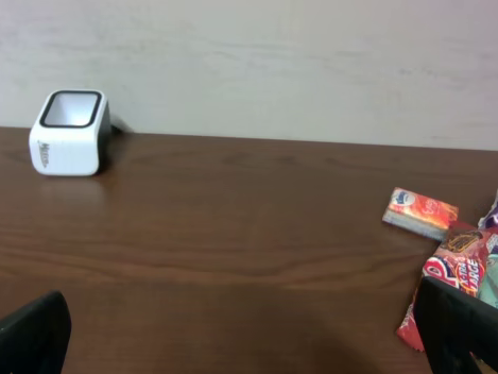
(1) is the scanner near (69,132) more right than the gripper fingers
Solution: no
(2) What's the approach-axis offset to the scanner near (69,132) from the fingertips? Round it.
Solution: around 0.35 m
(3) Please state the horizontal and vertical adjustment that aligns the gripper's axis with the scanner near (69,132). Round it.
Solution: 0.21 m to the left, then 0.04 m down
